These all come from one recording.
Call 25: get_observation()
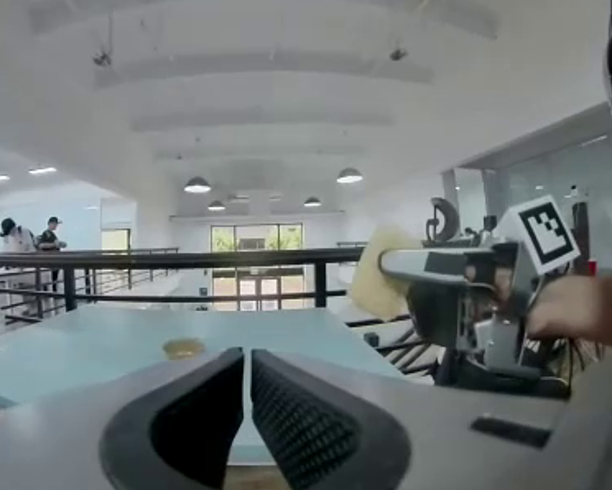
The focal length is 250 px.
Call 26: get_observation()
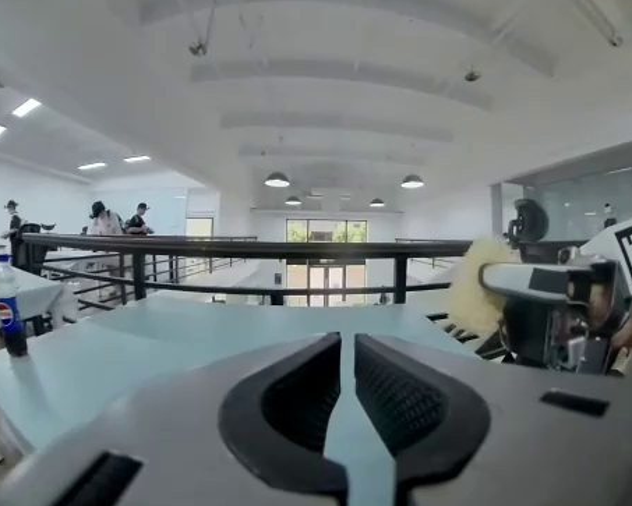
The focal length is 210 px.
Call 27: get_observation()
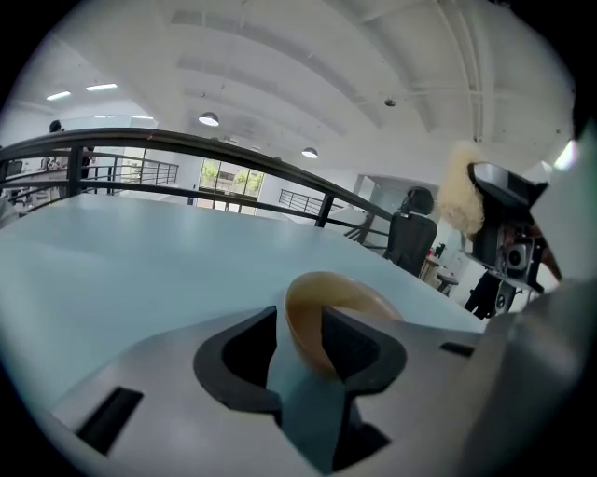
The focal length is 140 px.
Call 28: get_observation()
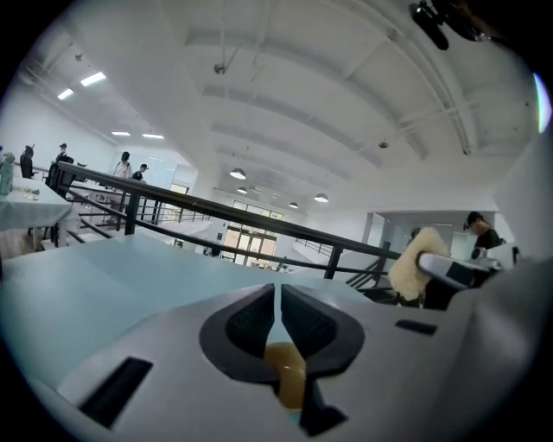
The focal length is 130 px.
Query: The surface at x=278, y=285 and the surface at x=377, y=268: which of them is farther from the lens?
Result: The surface at x=377, y=268
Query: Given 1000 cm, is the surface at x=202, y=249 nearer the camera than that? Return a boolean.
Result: True
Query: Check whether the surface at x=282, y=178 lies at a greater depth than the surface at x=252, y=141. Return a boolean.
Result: True
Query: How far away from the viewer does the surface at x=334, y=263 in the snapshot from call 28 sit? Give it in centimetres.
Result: Roughly 91 cm
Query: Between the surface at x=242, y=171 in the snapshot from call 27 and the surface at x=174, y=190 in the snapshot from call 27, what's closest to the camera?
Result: The surface at x=174, y=190 in the snapshot from call 27
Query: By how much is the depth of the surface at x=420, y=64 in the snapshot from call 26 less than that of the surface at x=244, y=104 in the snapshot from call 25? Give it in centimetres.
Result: 202 cm
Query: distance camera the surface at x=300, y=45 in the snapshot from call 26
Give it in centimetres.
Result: Roughly 231 cm
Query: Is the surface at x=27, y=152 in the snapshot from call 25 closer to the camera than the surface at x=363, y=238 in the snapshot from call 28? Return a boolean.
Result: True
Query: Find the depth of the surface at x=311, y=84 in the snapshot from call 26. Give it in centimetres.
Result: Roughly 317 cm
